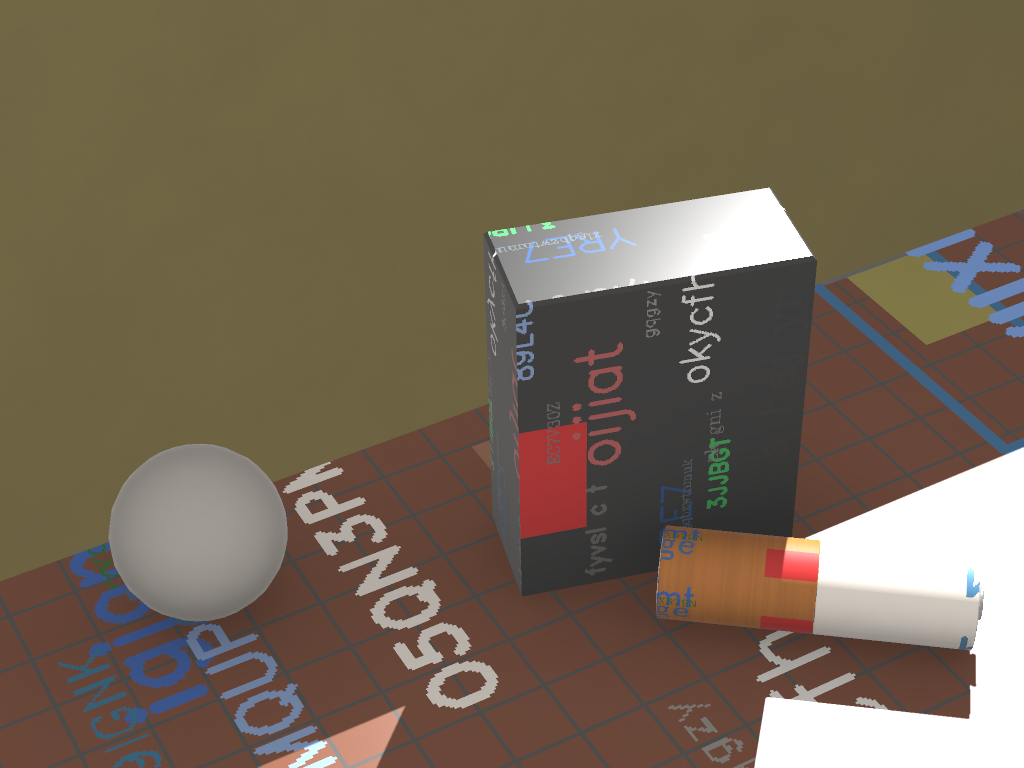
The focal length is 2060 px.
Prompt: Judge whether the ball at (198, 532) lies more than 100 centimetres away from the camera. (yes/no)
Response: no

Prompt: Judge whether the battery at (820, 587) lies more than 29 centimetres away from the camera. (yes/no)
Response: yes

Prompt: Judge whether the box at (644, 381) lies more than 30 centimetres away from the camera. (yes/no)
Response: yes

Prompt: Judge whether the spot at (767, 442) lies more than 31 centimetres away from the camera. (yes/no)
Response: yes

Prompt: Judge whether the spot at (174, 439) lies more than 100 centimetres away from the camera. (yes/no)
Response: no

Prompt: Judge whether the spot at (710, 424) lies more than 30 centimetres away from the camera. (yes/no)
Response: yes

